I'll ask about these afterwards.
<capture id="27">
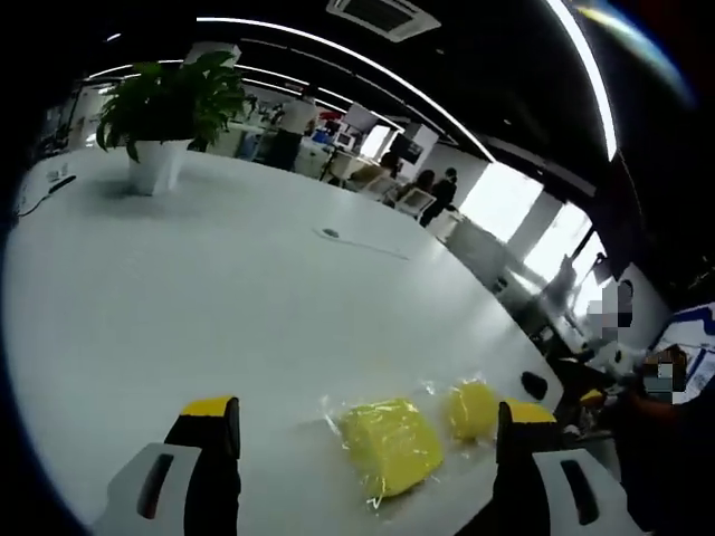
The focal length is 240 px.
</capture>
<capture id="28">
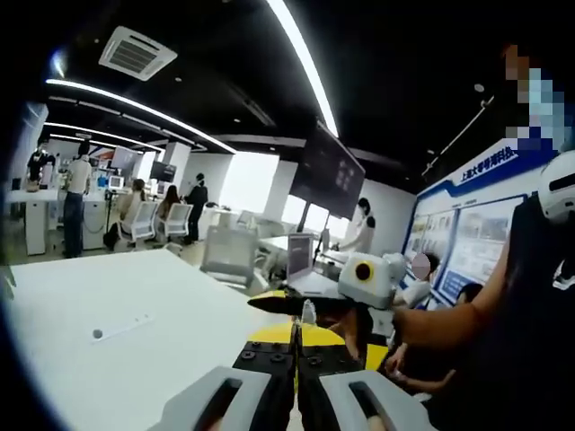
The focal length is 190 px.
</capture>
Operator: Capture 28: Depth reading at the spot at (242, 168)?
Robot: Roughly 5.262 metres.
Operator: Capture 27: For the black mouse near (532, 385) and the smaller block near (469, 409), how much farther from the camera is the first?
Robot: About 0.181 metres further away.
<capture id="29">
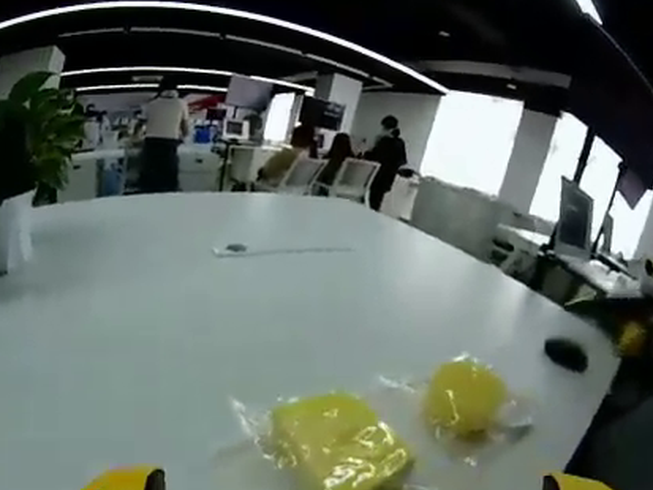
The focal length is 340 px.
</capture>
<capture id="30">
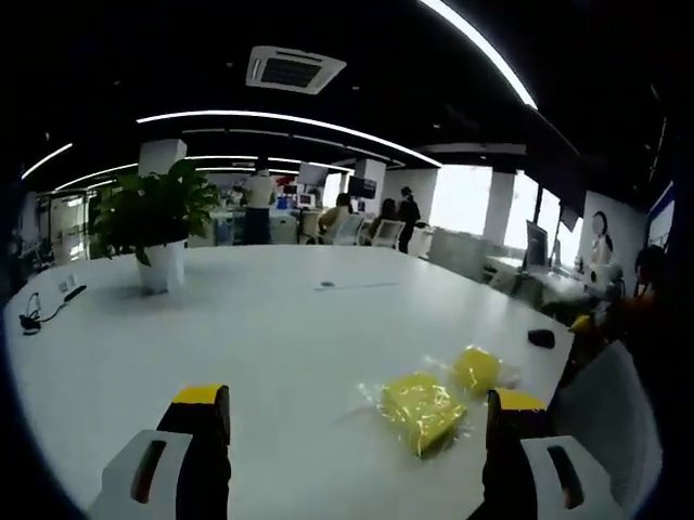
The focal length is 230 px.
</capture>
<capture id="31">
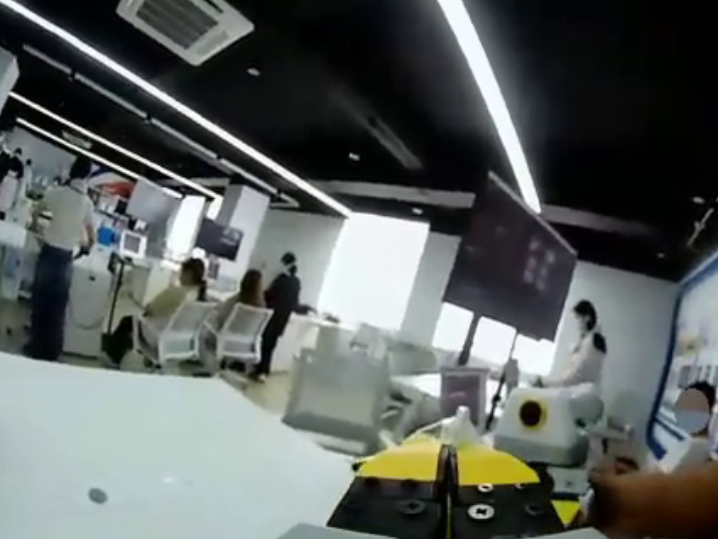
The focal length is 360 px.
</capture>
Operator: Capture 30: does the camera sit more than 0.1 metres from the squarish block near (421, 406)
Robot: yes
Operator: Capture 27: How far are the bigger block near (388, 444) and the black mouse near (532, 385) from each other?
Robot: About 0.460 metres.
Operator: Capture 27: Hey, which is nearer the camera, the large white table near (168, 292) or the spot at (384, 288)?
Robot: The large white table near (168, 292), it seems.
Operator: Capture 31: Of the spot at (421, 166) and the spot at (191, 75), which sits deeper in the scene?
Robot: The spot at (421, 166) is deeper.
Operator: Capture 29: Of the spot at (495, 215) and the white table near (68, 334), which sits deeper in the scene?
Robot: I'd go with the spot at (495, 215).
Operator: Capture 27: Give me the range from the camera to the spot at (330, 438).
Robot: It's roughly 0.186 metres from the lens.
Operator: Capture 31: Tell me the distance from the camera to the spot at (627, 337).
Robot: Depth: 3.394 metres.
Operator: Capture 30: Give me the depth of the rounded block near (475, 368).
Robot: Roughly 0.294 metres.
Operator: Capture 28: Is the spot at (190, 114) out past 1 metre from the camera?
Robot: yes
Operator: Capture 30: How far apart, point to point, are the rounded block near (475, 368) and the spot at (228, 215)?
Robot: ~3.306 metres
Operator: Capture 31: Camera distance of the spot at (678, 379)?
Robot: Roughly 2.330 metres.
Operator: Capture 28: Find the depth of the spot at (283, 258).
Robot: The camera is 2.282 metres from the spot at (283, 258).
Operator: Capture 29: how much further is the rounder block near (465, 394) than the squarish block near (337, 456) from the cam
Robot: Around 0.083 metres deeper.
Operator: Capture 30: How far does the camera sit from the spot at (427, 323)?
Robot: Roughly 0.504 metres.
